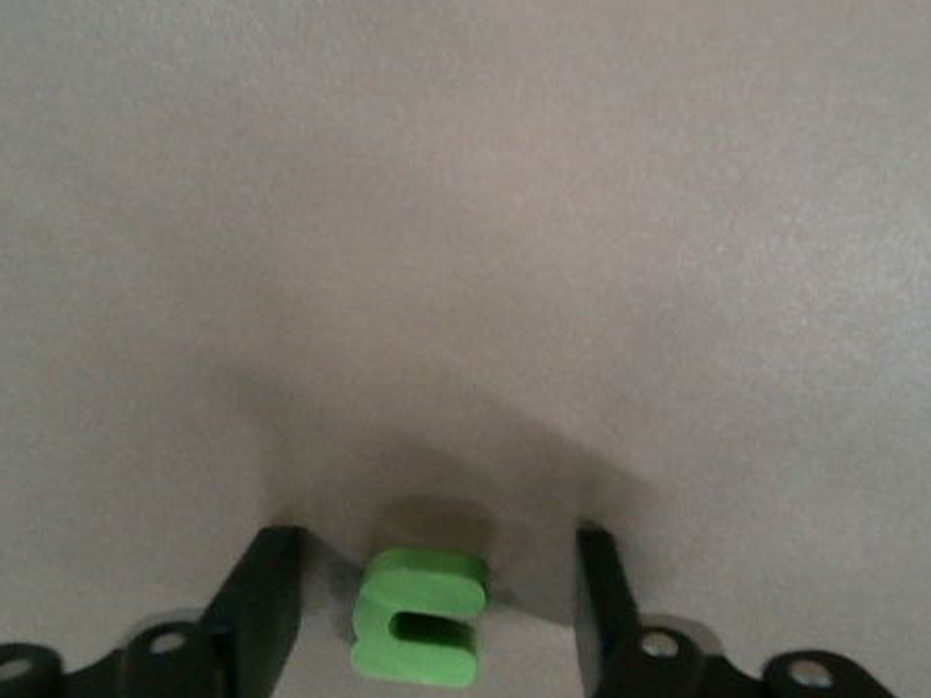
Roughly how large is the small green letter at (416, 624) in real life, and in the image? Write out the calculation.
Real span: about 2.5 cm
Opposite edges: (409, 682), (427, 550)
Span in pixels = sqrt((427 - 409)^2 + (682 - 550)^2) = 133 px
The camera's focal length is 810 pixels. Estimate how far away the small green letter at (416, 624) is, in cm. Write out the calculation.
Distance from the camera = focal length * real span / span in pixels = 810 * 2.5 / 133 = 15.2 cm
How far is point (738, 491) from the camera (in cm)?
14.8
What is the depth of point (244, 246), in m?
0.142
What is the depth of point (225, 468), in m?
0.150
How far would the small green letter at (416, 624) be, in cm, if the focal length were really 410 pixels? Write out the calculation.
Distance from the camera = focal length * real span / span in pixels = 410 * 2.5 / 133 = 7.7 cm
